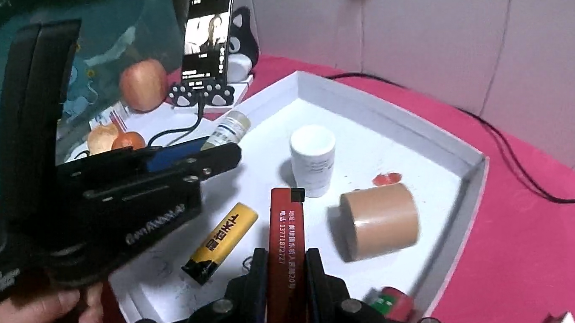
Question: From this photo, how wide is the yellow lighter seen at <225, 236>?
Answer: approximately 2.3 cm

Question: I need to know which of the tape roll and the red lighter seen at <284, 240> is farther from the camera.
Answer: the tape roll

Question: Work out how far the yellow lighter seen at <225, 236> is from the camera's viewpoint.
Answer: approximately 20.6 cm

